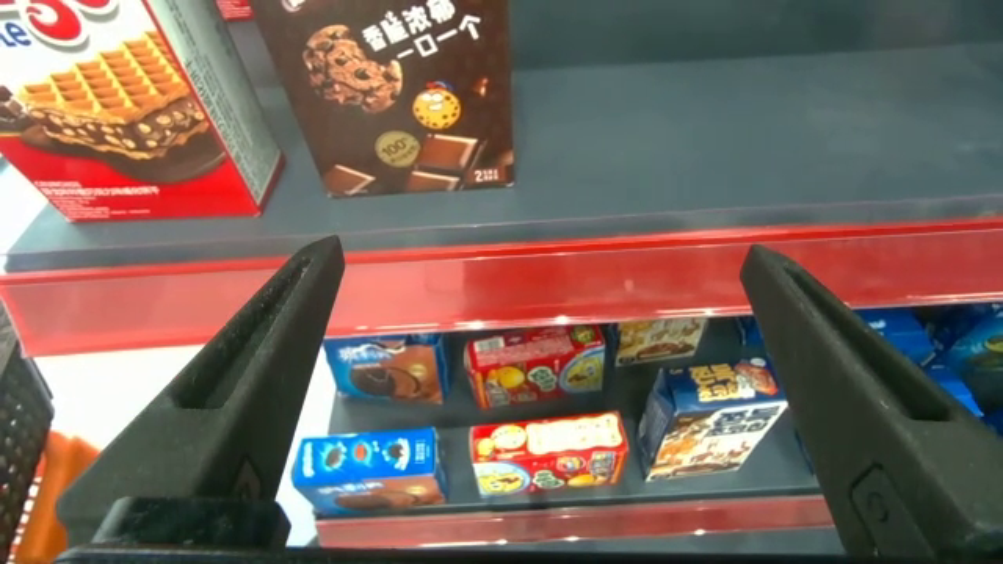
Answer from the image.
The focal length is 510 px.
Which image half, right or left, should the arm drop a lid in so it shares a side with the waffle box at pixel (x=137, y=135)?
left
Ignoring the half of the frame that the glossy red edge strip is missing from, which half remains to look at, left or right?
right
